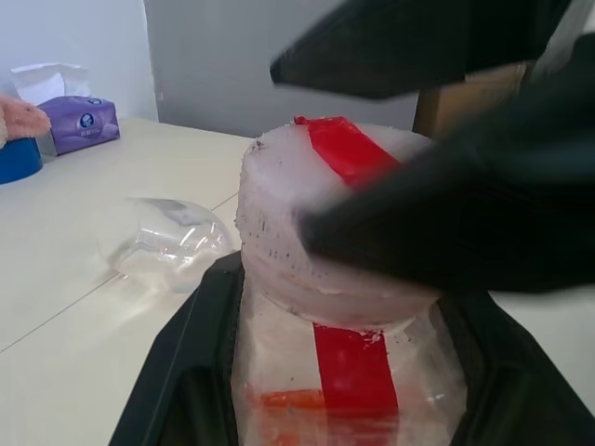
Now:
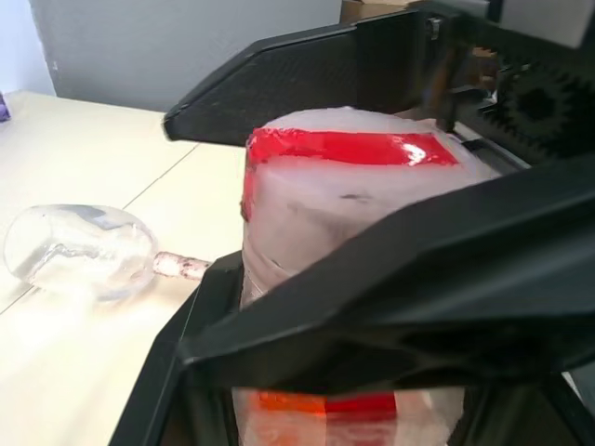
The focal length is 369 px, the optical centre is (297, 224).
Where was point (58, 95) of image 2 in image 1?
[160, 121]
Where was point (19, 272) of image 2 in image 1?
[108, 260]
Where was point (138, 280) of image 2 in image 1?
hidden
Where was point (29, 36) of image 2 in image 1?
[144, 72]
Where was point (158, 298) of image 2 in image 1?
hidden
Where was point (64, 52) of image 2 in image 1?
[170, 84]
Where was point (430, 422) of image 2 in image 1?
moved
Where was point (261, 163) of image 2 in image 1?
moved
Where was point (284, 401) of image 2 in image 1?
moved
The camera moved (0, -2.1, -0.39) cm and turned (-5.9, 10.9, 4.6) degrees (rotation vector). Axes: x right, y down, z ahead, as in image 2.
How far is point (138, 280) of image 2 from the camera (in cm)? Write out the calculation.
In image 1: hidden, so can't triangulate
Estimated depth ~ 25.9 cm
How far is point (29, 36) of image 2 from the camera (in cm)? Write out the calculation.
In image 1: (144, 72)
Lens distortion: small
Without the rotation = (144, 72) rotated by (5.9, -10.9, -4.6) degrees = (26, 23)
Disparity in y = 23 - 36 = -13 px
Pixels from centre = 23 - 224 = -201 px
Depth = (focal length * move down - pixels from centre * move ahead) / disparity = (369 * (-2.1) - (-201) * (-0.39)) / (-13) = (-774.9 - 78.39) / (-13) = -853.29 / (-13) = 65.6 cm
